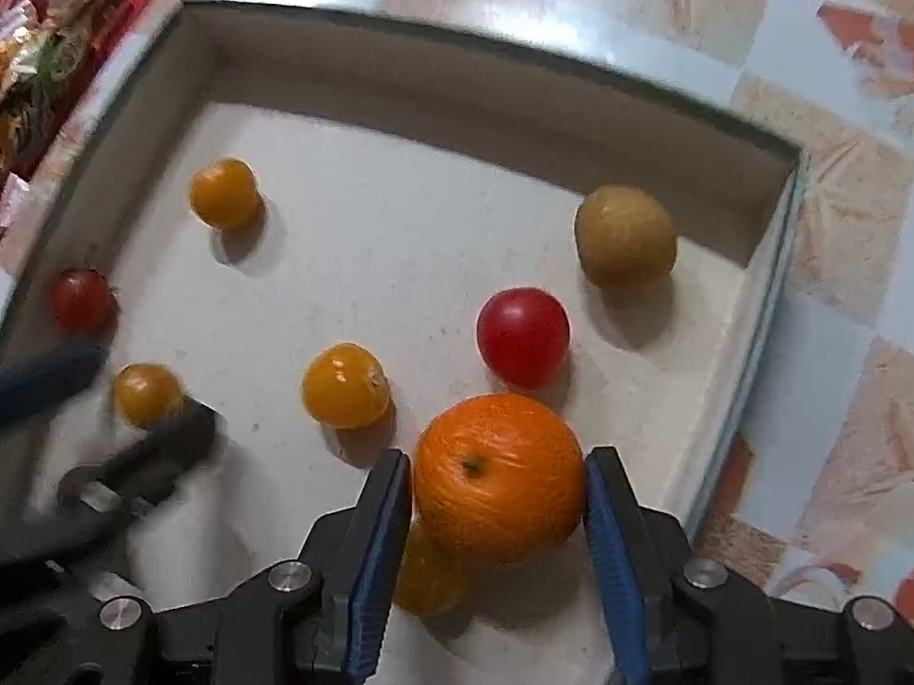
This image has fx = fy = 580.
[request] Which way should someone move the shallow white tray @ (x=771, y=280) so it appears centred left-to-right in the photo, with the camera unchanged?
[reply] left
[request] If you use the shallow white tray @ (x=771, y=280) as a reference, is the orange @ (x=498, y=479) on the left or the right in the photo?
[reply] left
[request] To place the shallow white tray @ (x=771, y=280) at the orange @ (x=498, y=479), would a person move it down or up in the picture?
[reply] down
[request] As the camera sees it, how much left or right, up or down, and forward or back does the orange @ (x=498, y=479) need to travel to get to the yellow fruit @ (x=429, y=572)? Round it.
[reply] left 2 centimeters, down 3 centimeters, forward 2 centimeters
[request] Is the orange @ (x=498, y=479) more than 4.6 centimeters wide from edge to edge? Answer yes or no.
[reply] no
